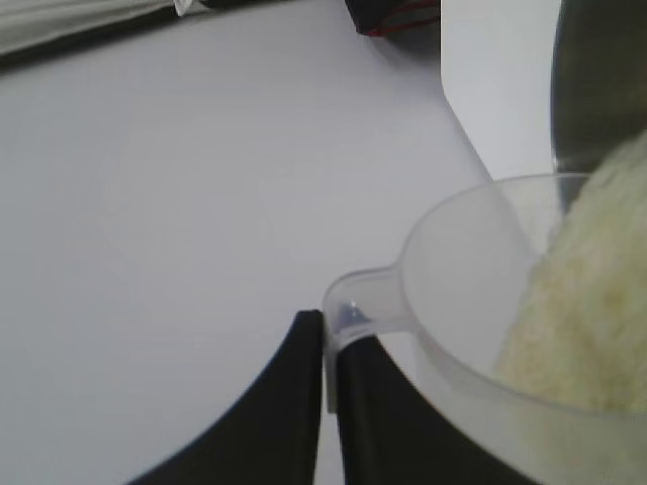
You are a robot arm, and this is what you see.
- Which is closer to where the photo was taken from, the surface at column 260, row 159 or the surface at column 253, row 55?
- That's the surface at column 260, row 159.
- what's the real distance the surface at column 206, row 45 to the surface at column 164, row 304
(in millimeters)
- Somewhere around 854 mm.
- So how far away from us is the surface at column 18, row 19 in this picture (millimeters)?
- It's about 1429 mm away.
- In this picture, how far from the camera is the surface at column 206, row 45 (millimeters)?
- 1306 mm.
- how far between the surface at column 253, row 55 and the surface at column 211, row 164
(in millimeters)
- Straight line: 445 mm.
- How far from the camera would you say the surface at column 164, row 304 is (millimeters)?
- That's 658 mm.
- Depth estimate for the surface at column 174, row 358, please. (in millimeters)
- 594 mm or so.
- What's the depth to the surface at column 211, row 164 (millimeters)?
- 887 mm or so.
